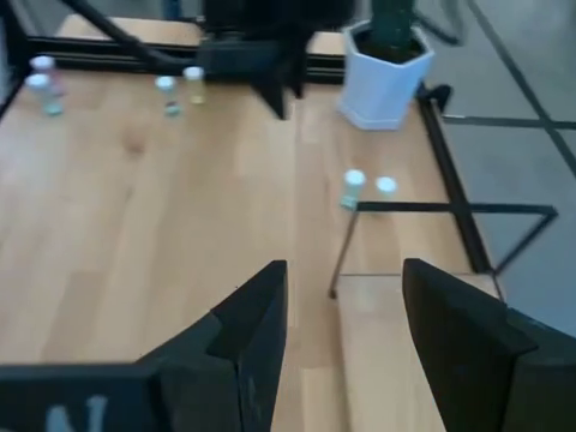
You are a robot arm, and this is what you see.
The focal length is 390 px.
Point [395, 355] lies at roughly 41.1 centimetres from the camera.
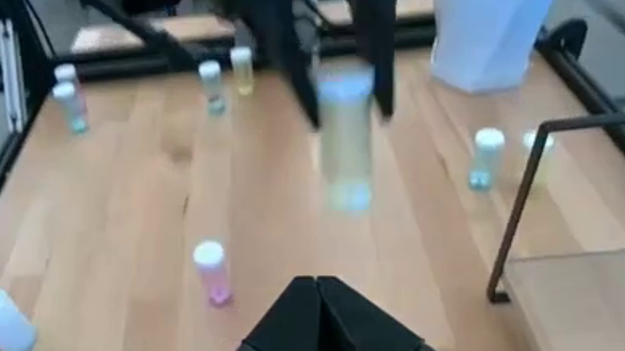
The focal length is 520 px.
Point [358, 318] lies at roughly 8.6 centimetres from the camera.
